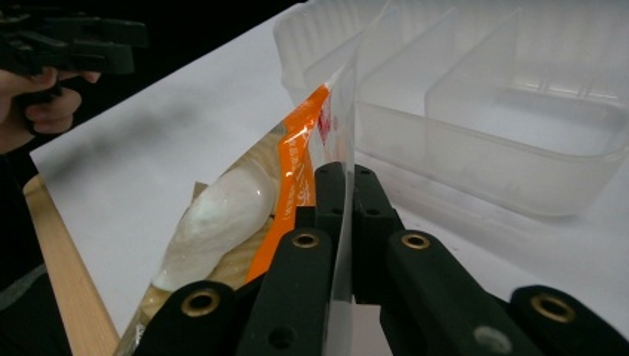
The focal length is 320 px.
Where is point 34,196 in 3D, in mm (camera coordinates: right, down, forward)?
(-326, 21, 374)

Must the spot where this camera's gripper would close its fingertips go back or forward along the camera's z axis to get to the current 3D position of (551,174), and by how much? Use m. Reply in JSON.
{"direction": "forward", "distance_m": 0.034}

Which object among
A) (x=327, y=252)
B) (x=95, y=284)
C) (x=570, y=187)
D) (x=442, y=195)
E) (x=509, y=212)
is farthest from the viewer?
(x=95, y=284)

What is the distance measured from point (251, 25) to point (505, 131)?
123.0 centimetres

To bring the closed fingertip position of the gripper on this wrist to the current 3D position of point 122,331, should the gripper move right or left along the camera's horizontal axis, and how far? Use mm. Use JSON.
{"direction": "left", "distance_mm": 124}

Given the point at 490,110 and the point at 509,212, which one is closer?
the point at 509,212

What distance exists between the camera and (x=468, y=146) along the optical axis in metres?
0.169

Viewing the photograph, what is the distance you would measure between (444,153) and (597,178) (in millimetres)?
68

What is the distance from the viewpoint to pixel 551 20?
0.215 m

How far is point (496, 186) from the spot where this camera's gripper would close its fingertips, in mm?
112

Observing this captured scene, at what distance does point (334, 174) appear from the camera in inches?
4.42

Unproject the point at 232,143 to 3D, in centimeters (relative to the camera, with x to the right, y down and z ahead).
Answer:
(-7.8, -3.5, 31.2)

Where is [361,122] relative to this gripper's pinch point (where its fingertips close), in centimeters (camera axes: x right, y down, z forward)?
(2.4, -4.7, 10.9)

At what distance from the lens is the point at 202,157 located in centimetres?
30.6

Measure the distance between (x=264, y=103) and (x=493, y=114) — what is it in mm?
224

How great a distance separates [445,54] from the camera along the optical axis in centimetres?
26.6

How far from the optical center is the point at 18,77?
0.841 feet

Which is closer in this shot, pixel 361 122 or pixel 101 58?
pixel 361 122

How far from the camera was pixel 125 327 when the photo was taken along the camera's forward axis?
0.634 ft

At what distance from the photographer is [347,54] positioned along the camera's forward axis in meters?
0.258

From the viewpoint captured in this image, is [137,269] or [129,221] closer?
[137,269]

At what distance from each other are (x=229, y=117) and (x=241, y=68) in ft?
0.416

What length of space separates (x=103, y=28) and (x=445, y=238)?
36.0 centimetres

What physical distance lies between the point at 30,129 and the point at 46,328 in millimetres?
187

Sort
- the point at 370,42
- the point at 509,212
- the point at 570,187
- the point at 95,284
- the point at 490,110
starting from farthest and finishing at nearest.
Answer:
1. the point at 370,42
2. the point at 490,110
3. the point at 95,284
4. the point at 509,212
5. the point at 570,187

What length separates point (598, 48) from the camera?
8.17 inches

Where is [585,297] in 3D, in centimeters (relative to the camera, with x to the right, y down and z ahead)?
(12.2, 5.3, 14.3)
